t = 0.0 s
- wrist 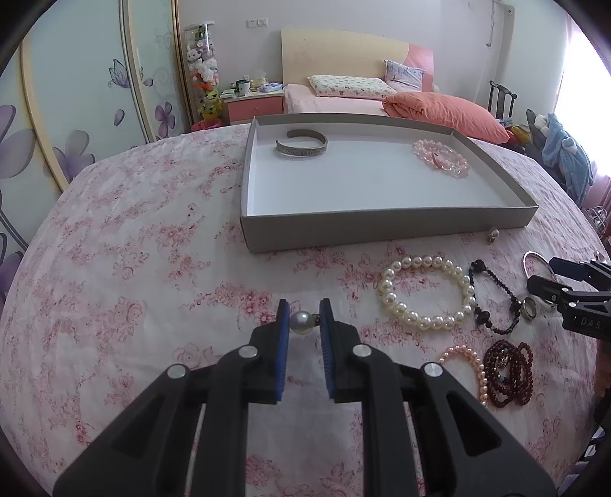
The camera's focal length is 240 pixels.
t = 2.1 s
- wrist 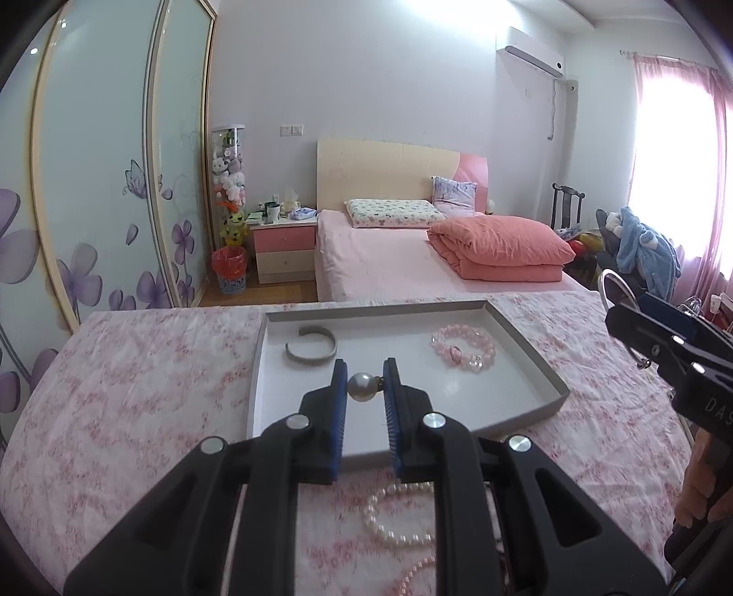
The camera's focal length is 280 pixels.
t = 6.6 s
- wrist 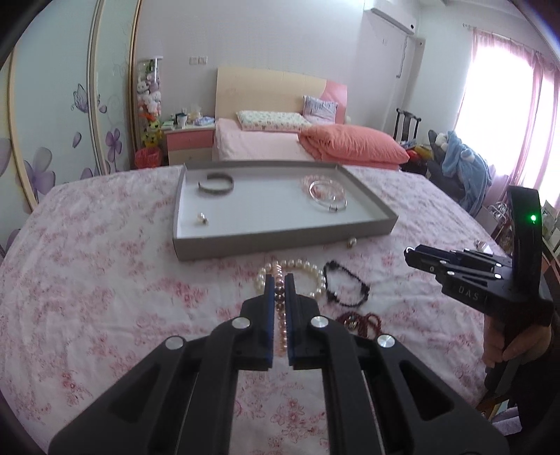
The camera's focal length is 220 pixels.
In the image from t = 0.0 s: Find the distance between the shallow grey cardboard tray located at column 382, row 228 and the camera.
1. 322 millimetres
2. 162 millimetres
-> 2
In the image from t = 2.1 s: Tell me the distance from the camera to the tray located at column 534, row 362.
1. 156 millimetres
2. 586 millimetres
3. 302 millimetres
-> 3
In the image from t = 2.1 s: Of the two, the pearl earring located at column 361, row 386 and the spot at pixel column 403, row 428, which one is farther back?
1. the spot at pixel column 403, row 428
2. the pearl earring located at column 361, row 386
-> 2
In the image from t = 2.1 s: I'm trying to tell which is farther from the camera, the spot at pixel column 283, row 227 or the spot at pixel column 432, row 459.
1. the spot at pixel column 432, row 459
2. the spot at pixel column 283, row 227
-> 2
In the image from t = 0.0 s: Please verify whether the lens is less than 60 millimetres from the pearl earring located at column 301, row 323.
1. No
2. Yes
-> 1
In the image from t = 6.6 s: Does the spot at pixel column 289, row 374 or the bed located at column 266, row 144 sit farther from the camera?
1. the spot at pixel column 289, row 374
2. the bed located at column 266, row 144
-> 2
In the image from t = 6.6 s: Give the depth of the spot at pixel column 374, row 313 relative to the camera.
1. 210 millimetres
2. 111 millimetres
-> 1
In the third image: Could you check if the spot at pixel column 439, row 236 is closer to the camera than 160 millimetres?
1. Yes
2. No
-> 2
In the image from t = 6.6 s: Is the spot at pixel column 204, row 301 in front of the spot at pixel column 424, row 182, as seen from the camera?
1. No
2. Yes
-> 2
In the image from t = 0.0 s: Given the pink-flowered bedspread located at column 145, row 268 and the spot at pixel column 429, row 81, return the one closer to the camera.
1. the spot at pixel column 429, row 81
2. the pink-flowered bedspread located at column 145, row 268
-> 2
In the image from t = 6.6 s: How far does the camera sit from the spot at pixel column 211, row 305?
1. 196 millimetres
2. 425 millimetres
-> 1
